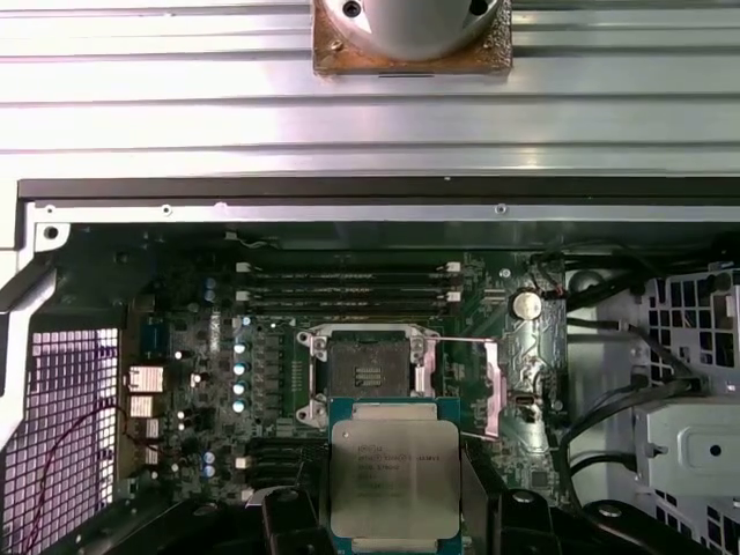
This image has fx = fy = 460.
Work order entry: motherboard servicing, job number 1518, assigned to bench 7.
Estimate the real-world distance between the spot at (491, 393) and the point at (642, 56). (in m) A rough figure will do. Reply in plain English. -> Taking depth into account, the spot at (491, 393) and the point at (642, 56) are 0.29 m apart.
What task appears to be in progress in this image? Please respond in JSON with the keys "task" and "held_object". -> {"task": "installing a processor into or removing it from a motherboard socket", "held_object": "processor"}
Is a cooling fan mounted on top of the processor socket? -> No, it is not.
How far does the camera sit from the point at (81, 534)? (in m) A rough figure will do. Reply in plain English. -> The range from the camera to the point at (81, 534) is 0.26 m.
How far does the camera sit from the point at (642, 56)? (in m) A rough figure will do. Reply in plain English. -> The distance from the camera to the point at (642, 56) comes out to 0.36 m.
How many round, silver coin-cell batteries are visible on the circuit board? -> There is one coin-cell battery visible on the board.
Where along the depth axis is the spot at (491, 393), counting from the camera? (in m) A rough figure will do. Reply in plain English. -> The estimated depth of the spot at (491, 393) from the camera is 0.33 m.
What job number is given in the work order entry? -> The job number given is 1518.
